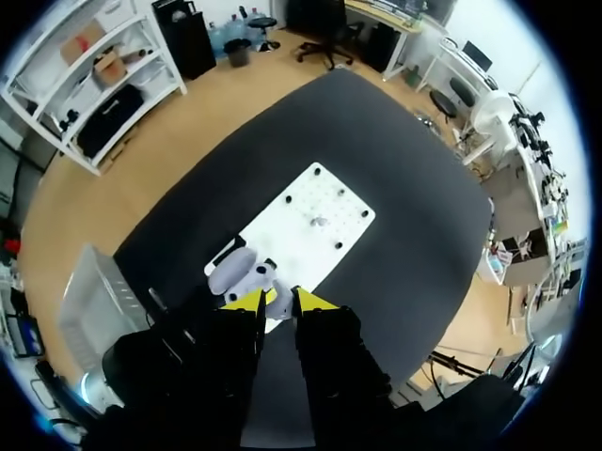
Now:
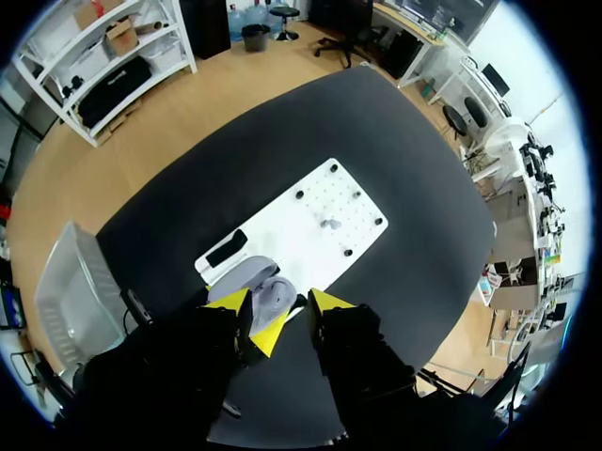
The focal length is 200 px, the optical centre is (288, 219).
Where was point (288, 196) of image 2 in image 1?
[278, 202]
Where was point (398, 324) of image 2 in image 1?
[397, 308]
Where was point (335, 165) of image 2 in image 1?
[318, 169]
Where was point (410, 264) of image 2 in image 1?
[402, 250]
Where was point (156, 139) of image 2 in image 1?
[157, 162]
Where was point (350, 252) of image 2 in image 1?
[340, 244]
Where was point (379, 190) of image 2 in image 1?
[363, 185]
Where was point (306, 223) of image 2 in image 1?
[297, 223]
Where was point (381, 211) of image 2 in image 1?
[367, 204]
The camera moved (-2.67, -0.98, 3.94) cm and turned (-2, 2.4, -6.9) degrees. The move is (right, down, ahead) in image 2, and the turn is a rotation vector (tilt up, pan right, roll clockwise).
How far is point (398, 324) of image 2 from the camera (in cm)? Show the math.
Same point in image 1: (397, 308)
Lens distortion: too large to triangulate
Estimated depth ≈ 28.9 cm
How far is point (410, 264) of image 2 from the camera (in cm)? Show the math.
Same point in image 1: (402, 250)
Lens distortion: too large to triangulate
Estimated depth ≈ 31.5 cm
